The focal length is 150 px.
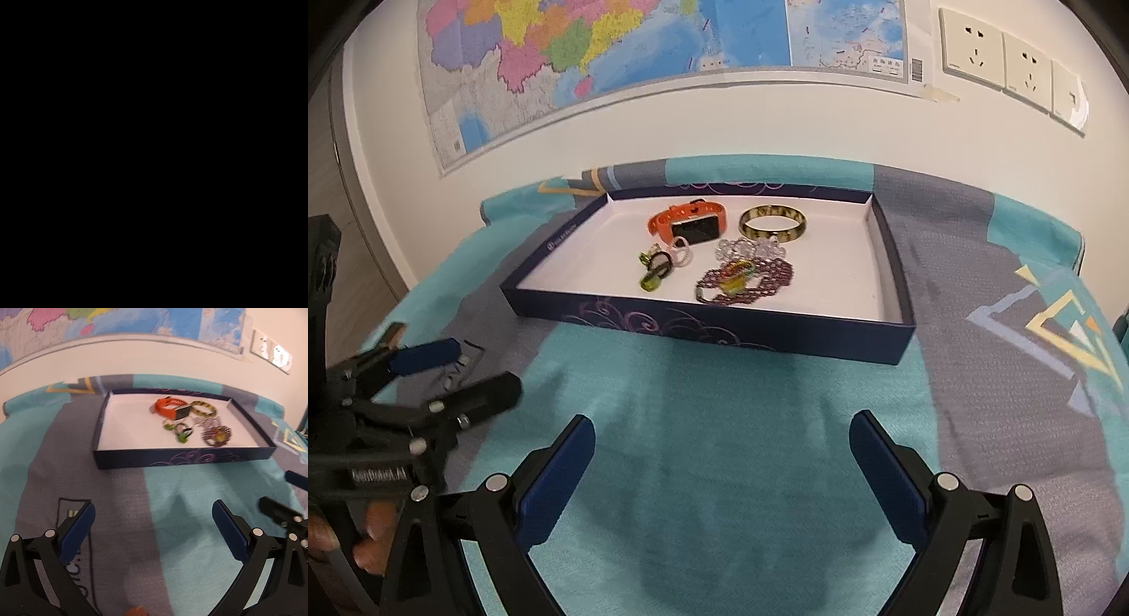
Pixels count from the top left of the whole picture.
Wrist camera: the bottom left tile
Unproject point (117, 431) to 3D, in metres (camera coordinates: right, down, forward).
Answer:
(-0.058, -0.048, 0.220)

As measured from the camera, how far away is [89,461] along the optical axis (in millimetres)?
178

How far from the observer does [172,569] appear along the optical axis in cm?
10.5

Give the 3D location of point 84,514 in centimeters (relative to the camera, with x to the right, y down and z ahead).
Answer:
(-4.6, 3.5, 8.4)

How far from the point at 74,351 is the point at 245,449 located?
42.1cm

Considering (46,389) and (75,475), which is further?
(46,389)

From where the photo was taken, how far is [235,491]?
0.165 meters

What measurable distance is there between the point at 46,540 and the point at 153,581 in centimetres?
9.6

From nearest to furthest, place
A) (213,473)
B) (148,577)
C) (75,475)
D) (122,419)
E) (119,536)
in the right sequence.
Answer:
(148,577) → (119,536) → (75,475) → (213,473) → (122,419)

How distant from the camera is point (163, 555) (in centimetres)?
11.4

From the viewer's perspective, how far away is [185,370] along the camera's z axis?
326 mm

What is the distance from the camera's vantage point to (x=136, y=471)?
175 millimetres

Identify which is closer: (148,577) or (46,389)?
(148,577)

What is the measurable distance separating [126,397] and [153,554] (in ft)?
0.929

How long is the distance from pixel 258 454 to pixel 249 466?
0.093ft

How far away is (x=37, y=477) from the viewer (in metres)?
0.149

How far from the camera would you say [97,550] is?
110 mm
